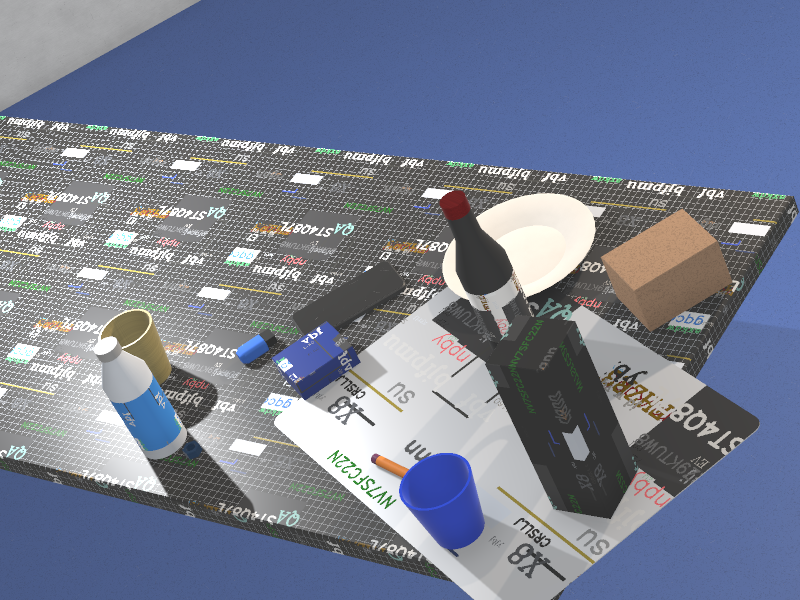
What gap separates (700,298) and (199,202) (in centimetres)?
82.3

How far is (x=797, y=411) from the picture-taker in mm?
3261

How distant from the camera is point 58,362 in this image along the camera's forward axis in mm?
2798

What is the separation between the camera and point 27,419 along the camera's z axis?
2731 mm

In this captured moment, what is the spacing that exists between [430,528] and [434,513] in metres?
0.034

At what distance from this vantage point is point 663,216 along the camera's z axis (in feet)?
8.416

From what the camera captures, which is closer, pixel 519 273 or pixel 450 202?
pixel 450 202

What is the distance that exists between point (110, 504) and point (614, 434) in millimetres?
1655

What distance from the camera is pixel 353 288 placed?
8.760ft

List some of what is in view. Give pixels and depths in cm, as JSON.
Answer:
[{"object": "nut", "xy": [192, 449], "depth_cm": 256.4}]

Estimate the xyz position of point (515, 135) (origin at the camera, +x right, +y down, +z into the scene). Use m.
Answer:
(0.218, -0.311, 4.064)

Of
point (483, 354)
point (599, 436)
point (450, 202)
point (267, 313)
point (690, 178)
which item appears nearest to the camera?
point (599, 436)

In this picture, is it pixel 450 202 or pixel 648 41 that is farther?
pixel 648 41

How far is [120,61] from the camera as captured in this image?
15.868ft

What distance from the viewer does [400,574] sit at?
3.313m

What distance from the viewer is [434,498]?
2.303m

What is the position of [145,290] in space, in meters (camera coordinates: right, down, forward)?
(-0.337, -0.013, 2.847)

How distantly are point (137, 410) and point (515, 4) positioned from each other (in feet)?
6.865
